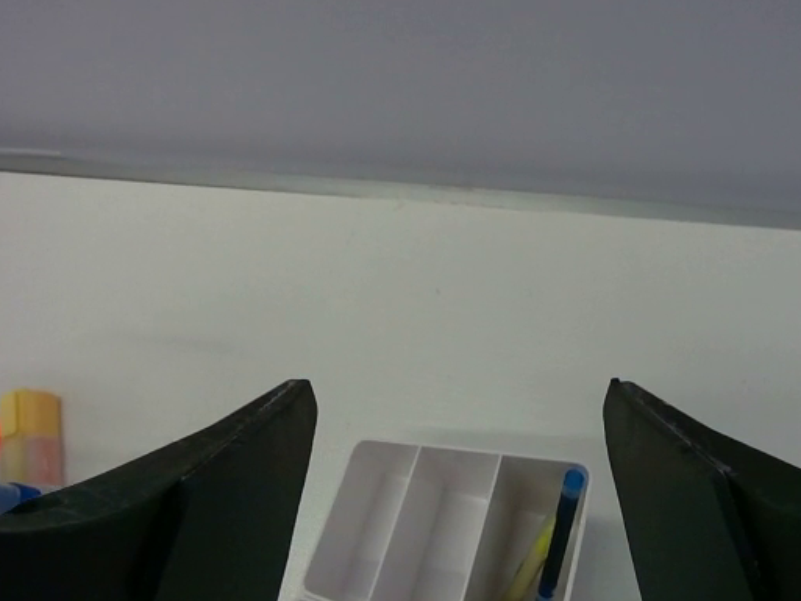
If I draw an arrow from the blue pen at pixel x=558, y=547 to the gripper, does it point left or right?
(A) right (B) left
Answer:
B
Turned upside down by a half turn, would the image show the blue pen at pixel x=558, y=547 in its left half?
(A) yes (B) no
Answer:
A
